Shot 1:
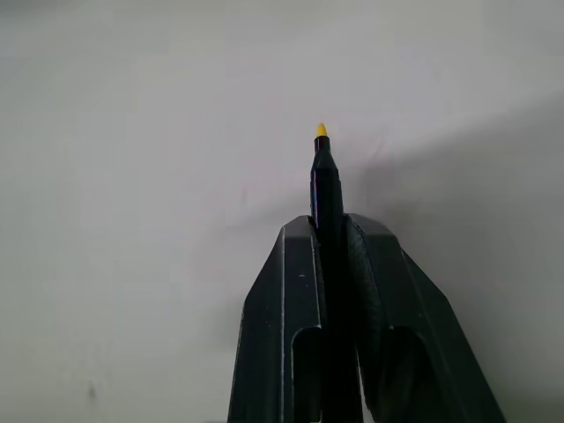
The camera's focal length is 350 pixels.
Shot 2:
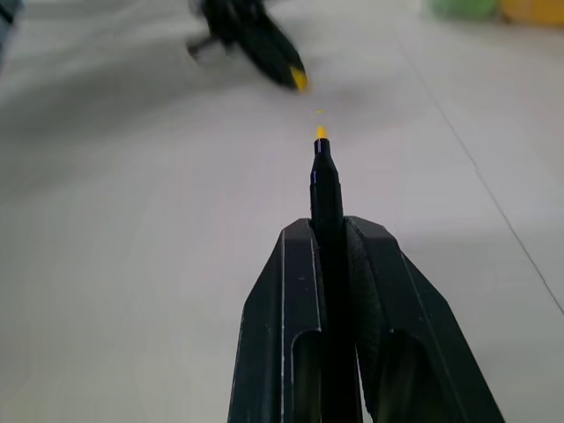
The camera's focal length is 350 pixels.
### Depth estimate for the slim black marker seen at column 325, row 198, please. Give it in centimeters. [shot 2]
Approximately 9.7 cm.

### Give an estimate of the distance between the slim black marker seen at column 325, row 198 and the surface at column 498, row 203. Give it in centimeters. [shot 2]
Close to 23.3 cm.

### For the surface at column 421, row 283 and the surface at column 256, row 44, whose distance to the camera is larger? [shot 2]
The surface at column 256, row 44 is more distant.

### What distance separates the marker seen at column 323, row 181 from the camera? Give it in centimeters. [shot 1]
About 9.6 cm.

